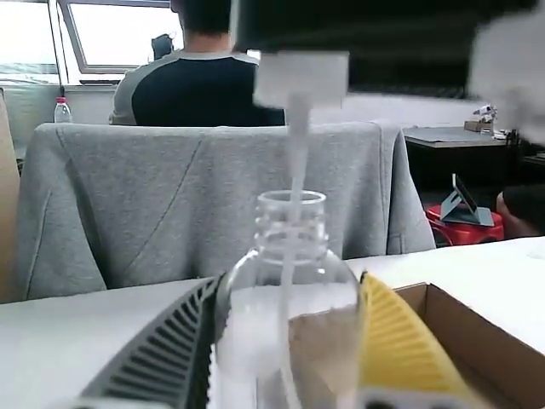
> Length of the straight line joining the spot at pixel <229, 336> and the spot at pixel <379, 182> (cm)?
45.3 cm
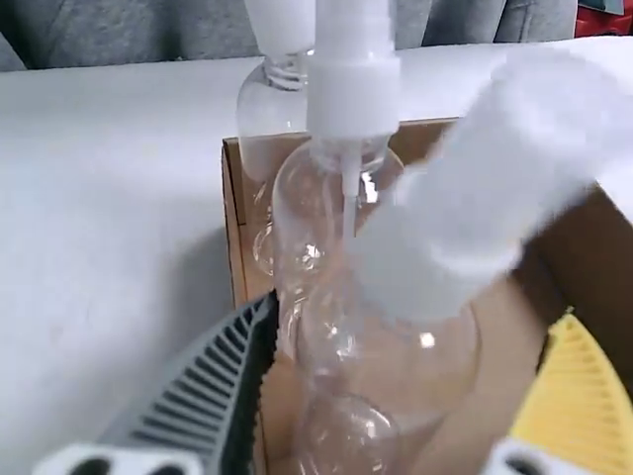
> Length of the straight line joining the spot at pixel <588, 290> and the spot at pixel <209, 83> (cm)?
31.9 cm
